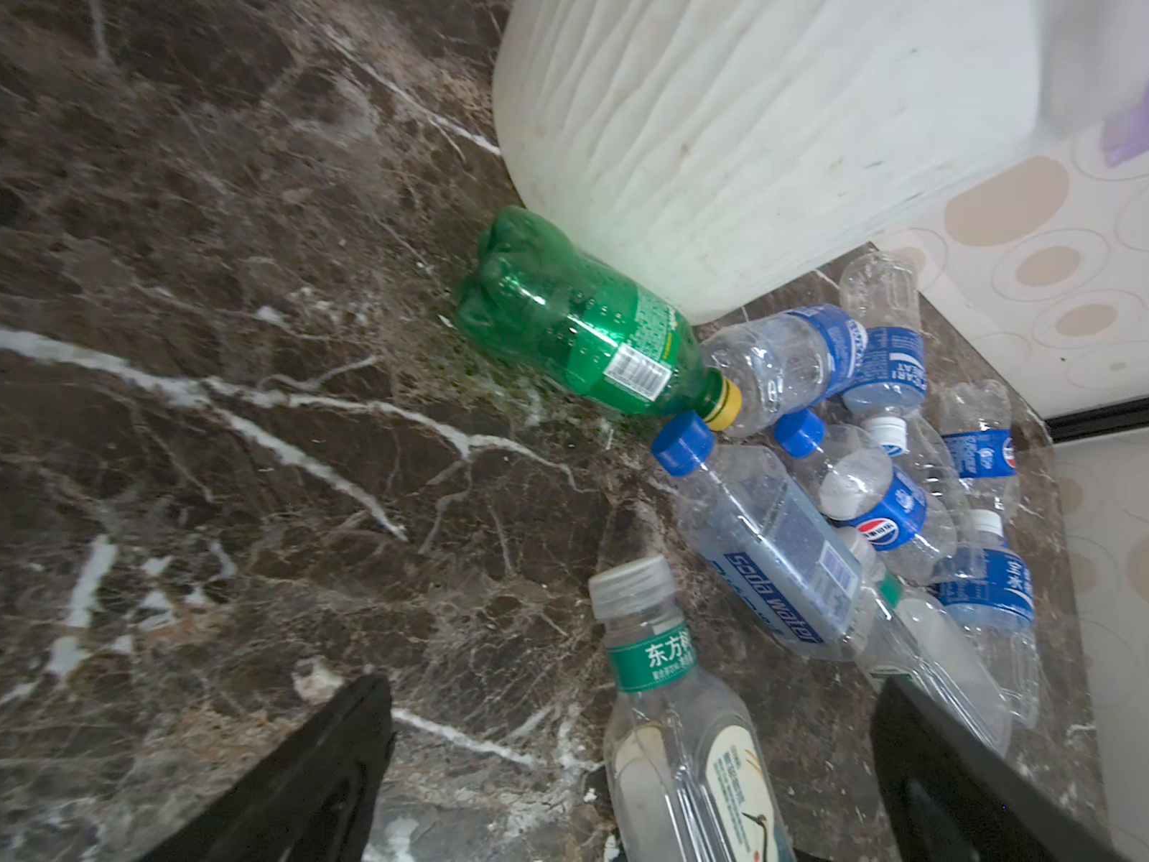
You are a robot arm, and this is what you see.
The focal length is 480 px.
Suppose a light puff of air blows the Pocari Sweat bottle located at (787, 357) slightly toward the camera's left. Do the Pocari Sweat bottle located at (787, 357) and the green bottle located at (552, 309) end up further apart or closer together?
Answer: Closer together.
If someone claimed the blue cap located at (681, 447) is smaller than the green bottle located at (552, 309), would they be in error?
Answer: No.
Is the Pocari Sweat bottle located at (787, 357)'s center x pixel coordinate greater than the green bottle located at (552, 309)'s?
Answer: Yes.
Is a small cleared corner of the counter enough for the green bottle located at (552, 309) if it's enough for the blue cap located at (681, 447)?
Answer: No.
